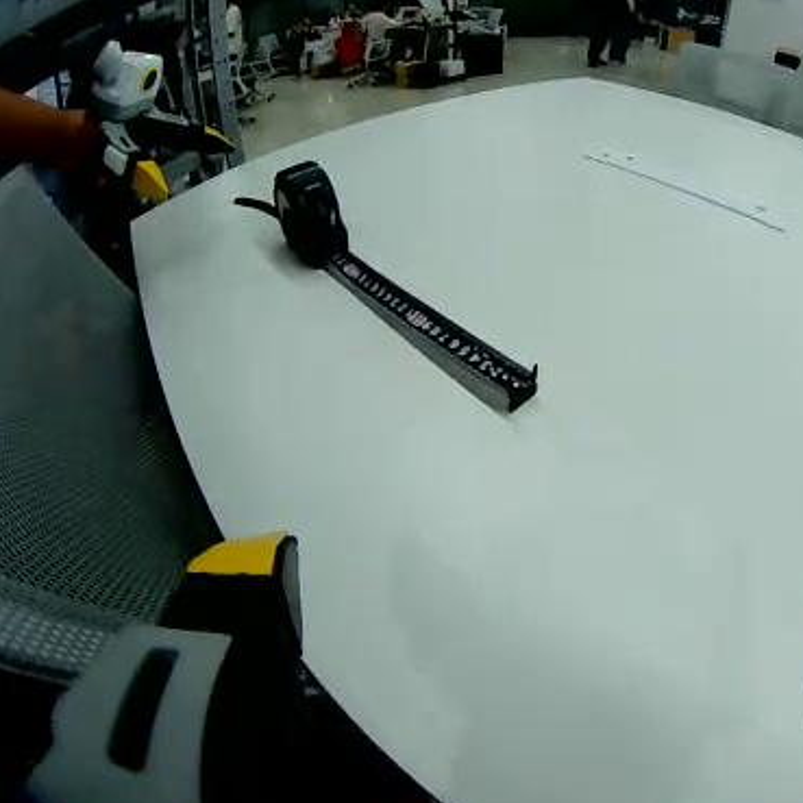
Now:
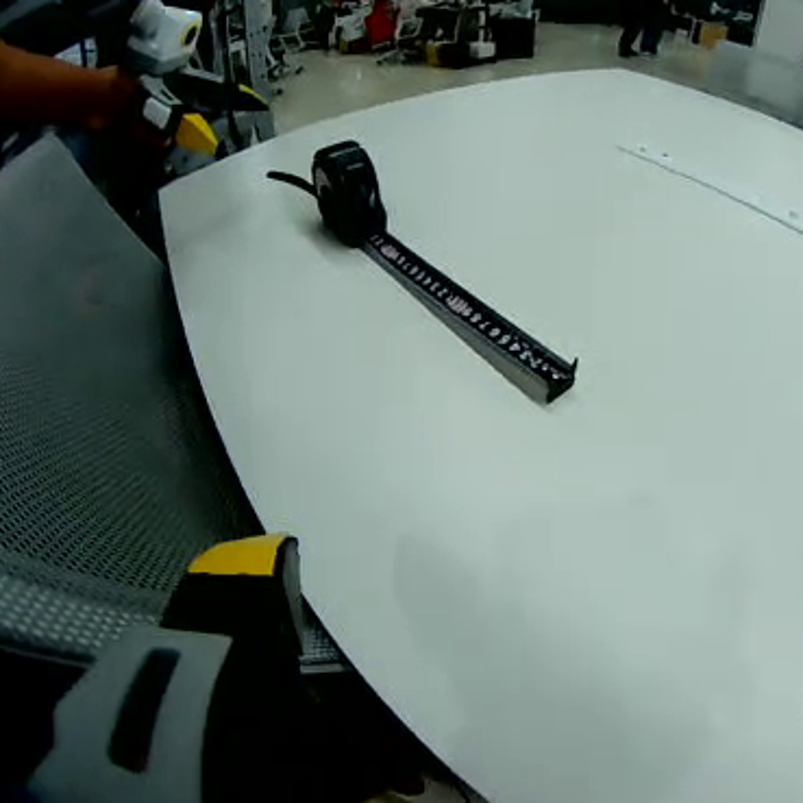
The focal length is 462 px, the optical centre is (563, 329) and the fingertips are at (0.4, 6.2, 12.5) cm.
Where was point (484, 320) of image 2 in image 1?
[443, 333]
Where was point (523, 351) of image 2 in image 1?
[483, 361]
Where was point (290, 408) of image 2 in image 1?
[257, 430]
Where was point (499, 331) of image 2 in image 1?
[459, 343]
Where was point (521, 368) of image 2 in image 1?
[482, 379]
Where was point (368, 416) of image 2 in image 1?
[333, 435]
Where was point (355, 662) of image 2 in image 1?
[332, 690]
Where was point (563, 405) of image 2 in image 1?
[528, 414]
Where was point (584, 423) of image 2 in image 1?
[556, 432]
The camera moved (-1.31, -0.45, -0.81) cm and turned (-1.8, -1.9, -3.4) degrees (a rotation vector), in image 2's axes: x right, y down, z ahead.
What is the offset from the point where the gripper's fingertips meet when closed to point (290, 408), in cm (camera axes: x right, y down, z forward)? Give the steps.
Match in image 1: (257, 430)
Lens distortion: too large to triangulate
Estimated depth ≈ 25.4 cm
Right of the camera ≈ -17.3 cm
Down from the camera ≈ 5.0 cm
Offset = (right, down, depth) − fingertips = (-17.3, 5.0, 25.4) − (0.4, 6.2, 12.5) = (-17.7, -1.2, 12.9) cm
Would closing now pinch that exact spot? no
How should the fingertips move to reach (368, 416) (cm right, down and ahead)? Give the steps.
Match in image 1: (333, 435)
Lens distortion: too large to triangulate
Estimated depth ≈ 25.9 cm
Right of the camera ≈ -11.8 cm
Down from the camera ≈ 5.3 cm
Offset = (right, down, depth) − fingertips = (-11.8, 5.3, 25.9) − (0.4, 6.2, 12.5) = (-12.2, -0.9, 13.4) cm
Would closing now pinch that exact spot? no
